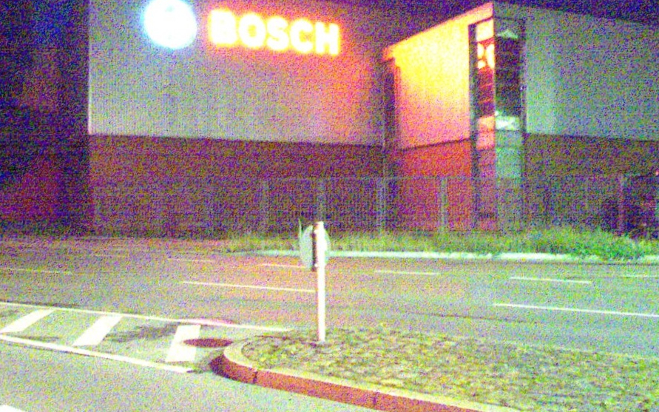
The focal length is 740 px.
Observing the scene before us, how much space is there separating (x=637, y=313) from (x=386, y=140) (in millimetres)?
30666

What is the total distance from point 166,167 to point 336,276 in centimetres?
2209

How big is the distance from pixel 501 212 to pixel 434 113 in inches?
277

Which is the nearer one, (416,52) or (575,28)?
(575,28)

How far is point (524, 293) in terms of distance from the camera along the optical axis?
1163 cm

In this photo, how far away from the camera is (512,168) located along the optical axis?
103ft

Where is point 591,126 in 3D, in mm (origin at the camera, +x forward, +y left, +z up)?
(32754, -11743, 3456)

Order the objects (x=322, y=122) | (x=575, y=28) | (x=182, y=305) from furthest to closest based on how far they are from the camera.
1. (x=322, y=122)
2. (x=575, y=28)
3. (x=182, y=305)

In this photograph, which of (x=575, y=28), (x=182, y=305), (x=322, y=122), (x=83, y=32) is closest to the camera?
(x=182, y=305)

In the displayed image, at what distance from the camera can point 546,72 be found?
3180 centimetres

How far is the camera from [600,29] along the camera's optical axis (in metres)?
33.2

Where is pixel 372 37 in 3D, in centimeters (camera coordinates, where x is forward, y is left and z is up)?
(3971, -232, 887)

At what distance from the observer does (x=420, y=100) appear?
35665mm

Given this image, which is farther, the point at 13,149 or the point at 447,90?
the point at 13,149

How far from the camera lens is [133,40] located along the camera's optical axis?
1349 inches

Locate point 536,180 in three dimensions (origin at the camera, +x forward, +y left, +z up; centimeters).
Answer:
(3052, -863, 105)

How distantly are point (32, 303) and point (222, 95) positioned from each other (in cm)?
2608

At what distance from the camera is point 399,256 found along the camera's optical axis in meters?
19.1

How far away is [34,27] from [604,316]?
126 ft

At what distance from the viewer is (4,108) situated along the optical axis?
40606 mm

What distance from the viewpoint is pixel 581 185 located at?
1283 inches

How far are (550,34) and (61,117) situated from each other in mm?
28891

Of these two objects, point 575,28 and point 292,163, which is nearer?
point 575,28
